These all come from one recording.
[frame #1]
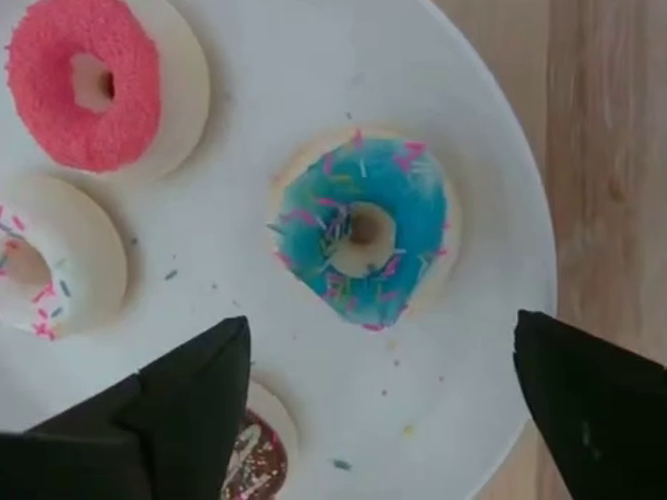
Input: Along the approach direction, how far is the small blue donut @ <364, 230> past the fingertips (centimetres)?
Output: 1.5 cm.
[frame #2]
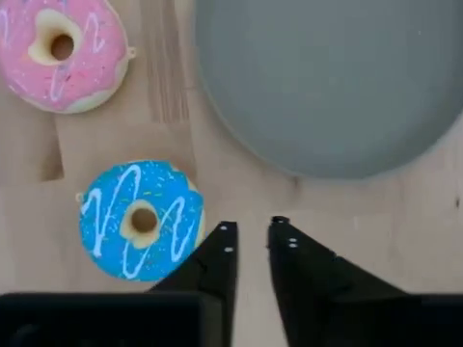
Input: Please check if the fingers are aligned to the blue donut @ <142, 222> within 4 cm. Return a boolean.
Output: False
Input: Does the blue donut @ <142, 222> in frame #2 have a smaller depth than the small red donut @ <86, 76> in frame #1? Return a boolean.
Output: False
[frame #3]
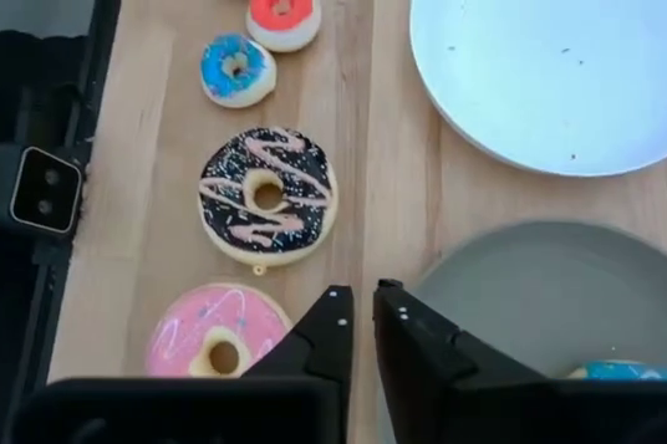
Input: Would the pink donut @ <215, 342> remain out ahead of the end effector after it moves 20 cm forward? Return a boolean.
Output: False
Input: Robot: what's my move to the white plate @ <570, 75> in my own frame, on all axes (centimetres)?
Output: 15.2 cm right, 5.6 cm up and 18.6 cm forward.
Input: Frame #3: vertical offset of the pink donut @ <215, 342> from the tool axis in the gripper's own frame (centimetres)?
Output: 7.7 cm down.
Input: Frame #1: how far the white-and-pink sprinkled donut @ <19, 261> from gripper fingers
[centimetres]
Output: 11.0 cm.
